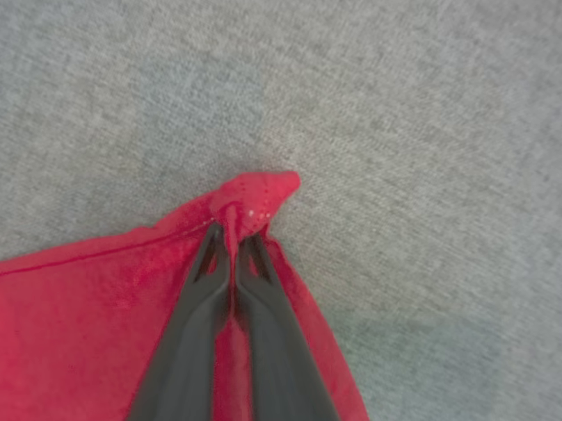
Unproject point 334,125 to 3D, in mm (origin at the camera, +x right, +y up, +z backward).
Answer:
(14, 23, -95)

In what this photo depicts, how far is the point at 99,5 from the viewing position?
79 millimetres

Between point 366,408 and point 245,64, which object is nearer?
point 245,64

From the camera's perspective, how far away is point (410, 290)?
0.11m

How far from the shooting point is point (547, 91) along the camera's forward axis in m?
0.10

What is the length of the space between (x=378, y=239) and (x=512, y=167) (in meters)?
0.04

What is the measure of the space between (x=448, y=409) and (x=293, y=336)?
0.276 feet

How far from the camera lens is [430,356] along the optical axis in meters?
0.11

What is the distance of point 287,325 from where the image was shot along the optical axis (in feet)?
0.22

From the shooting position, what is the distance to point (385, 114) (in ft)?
0.32

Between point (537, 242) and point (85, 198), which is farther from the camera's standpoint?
point (537, 242)

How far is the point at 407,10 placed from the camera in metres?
0.09

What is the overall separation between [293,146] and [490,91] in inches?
2.21

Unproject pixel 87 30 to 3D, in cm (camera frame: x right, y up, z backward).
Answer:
(-5.0, 4.7, -7.9)

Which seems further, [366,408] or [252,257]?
[366,408]

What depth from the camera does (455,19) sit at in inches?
3.82

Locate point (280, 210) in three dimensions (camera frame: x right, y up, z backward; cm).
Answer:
(0.0, 0.0, -9.7)

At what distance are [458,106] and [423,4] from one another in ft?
0.09

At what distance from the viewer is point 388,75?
0.314ft

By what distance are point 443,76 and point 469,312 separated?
0.228ft

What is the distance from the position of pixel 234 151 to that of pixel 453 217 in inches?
2.56
